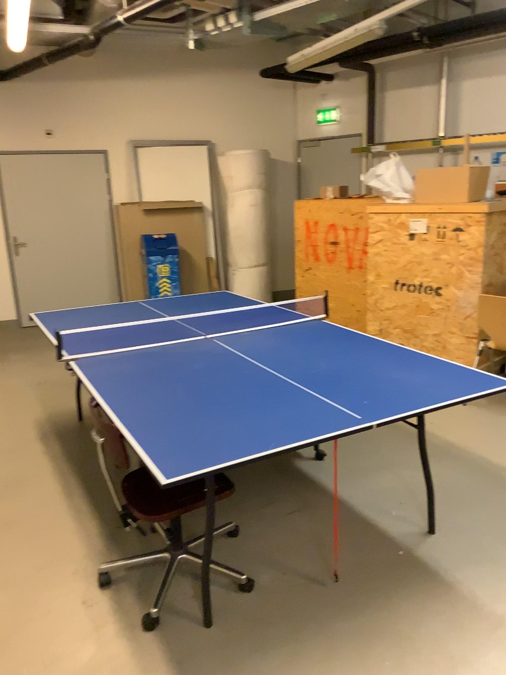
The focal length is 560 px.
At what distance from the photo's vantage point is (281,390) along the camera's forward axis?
2.28 m

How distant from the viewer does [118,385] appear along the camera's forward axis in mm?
2354

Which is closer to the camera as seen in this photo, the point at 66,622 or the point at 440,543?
the point at 66,622

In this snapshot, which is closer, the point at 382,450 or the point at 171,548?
the point at 171,548

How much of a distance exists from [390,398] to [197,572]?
3.34 feet

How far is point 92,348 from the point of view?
2791 mm

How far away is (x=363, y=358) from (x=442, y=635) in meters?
1.17

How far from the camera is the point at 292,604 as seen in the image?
2121mm

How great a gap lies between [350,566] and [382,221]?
3.02m

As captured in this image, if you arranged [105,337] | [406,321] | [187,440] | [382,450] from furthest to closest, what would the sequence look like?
[406,321], [382,450], [105,337], [187,440]

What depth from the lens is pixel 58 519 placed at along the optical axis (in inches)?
108

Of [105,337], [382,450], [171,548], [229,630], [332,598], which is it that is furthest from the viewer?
[382,450]

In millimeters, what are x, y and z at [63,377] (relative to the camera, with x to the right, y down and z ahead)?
(-1604, 399, 4758)

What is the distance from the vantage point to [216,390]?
2297 mm

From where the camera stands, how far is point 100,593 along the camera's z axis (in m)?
2.23

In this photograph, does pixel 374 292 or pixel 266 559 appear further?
pixel 374 292

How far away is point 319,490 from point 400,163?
2747mm

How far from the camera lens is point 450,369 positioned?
2504mm

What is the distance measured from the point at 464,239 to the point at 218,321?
6.57ft

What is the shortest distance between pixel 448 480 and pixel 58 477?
2.15 metres

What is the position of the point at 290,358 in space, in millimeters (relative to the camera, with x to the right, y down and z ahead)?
(182, 137, 2682)

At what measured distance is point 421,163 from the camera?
14.3ft

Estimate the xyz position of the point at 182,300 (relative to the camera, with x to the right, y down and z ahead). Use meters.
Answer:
(-0.51, -0.21, 4.06)
